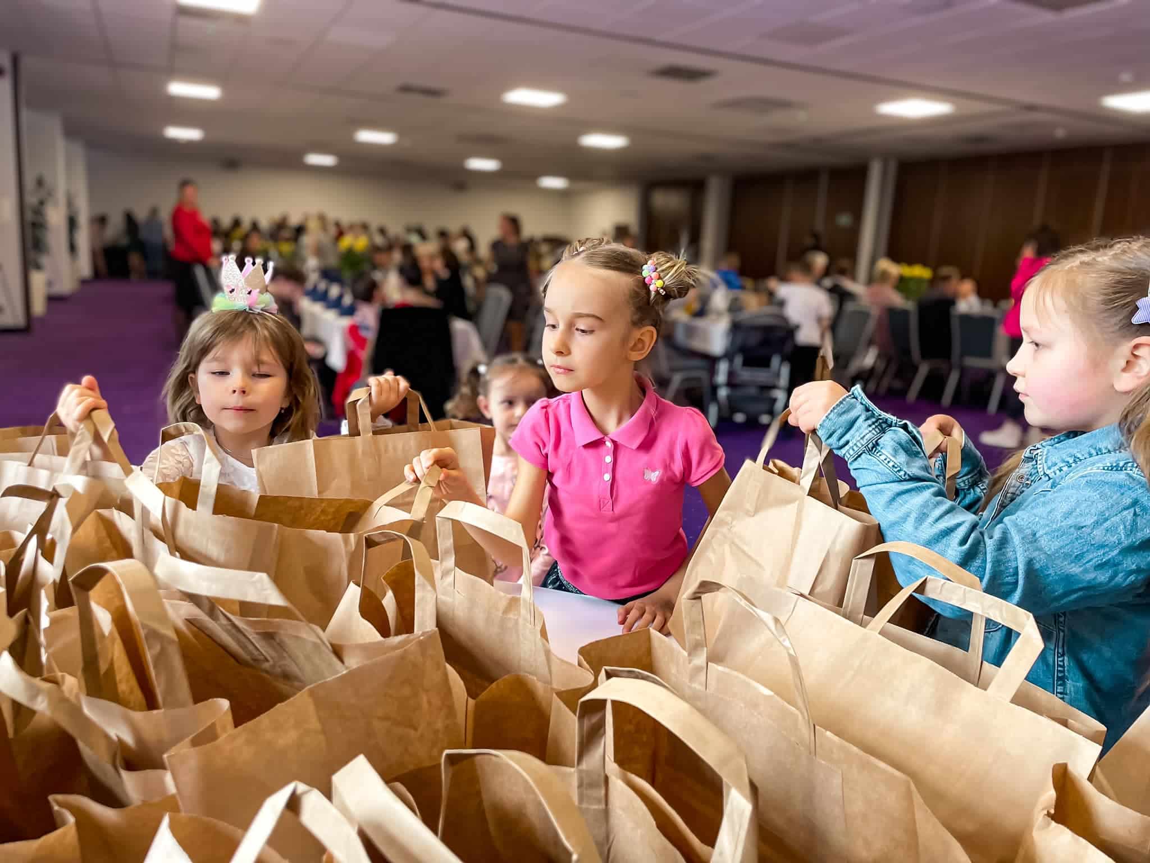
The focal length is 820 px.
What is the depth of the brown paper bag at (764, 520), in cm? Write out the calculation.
Opposite edges: (784, 414), (675, 624)
Physical size ≈ 26.3 cm
Apparent size = √((784 − 675)² + (624 − 414)²) = 237 px
Distance = focal length × physical size / apparent size = 820 × 26.3 / 237 = 91.0 cm
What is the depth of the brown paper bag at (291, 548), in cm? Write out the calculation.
Opposite edges: (142, 467), (383, 591)
Physical size ≈ 29.6 cm
Apparent size = √((383 − 142)² + (591 − 467)²) = 271 px
Distance = focal length × physical size / apparent size = 820 × 29.6 / 271 = 89.6 cm
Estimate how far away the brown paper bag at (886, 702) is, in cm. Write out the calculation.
Opposite edges: (724, 614), (1019, 850)
Physical size ≈ 30.0 cm
Apparent size = √((1019 − 724)² + (850 − 614)²) = 378 px
Distance = focal length × physical size / apparent size = 820 × 30.0 / 378 = 65.1 cm
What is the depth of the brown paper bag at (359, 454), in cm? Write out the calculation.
Opposite edges: (254, 457), (490, 462)
Physical size ≈ 32.1 cm
Apparent size = √((490 − 254)² + (462 − 457)²) = 236 px
Distance = focal length × physical size / apparent size = 820 × 32.1 / 236 = 111.5 cm
